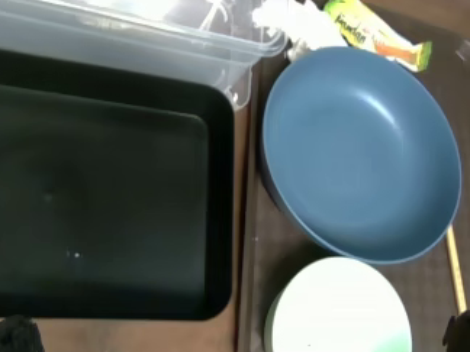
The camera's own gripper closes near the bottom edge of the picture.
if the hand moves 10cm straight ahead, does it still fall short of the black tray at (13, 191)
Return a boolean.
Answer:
True
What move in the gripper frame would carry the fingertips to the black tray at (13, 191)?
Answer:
Left 16.9cm / down 9.5cm / forward 23.5cm
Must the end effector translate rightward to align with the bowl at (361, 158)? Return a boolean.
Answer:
True
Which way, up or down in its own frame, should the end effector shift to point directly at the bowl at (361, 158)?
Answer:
Down
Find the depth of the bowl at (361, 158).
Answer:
46.1cm
